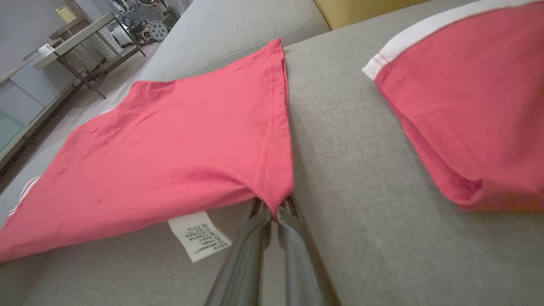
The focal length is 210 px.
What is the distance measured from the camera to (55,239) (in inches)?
6.63

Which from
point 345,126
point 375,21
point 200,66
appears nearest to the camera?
point 345,126

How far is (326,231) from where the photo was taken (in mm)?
135

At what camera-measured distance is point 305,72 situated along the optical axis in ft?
0.81

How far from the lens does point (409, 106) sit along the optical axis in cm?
14.3

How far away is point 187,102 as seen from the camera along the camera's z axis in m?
0.28

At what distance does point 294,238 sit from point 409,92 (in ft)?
0.47

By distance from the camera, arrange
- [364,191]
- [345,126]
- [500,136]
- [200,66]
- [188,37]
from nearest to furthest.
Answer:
[500,136], [364,191], [345,126], [200,66], [188,37]

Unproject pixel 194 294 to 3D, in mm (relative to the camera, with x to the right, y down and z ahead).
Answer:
(-54, 86, 142)

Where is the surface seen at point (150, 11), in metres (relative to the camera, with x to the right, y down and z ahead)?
(-1.369, -1.776, 2.270)

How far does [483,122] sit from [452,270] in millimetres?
80

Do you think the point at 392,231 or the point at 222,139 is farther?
the point at 222,139

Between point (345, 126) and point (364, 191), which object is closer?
point (364, 191)

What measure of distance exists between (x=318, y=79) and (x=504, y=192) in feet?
0.61

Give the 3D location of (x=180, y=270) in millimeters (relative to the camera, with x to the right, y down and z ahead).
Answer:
(-68, 75, 154)

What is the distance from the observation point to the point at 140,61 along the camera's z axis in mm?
2095

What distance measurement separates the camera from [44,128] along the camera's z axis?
2.00 metres

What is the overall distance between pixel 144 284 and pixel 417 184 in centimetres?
20.9

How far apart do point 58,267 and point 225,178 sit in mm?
208

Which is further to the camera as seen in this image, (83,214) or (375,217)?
(83,214)

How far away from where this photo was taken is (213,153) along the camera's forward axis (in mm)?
185

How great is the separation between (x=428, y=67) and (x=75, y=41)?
7.735ft

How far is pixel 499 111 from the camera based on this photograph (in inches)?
4.11
